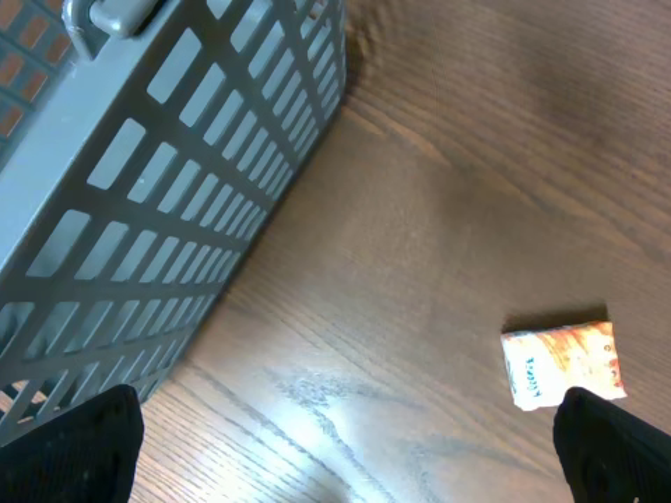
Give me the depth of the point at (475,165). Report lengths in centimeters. 36.8 cm
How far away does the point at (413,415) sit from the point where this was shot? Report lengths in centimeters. 35.3 cm
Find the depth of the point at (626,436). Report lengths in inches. 2.8 in
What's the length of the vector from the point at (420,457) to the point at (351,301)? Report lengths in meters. 0.132 m
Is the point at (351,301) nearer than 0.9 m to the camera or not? Yes
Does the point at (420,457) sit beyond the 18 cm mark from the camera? Yes
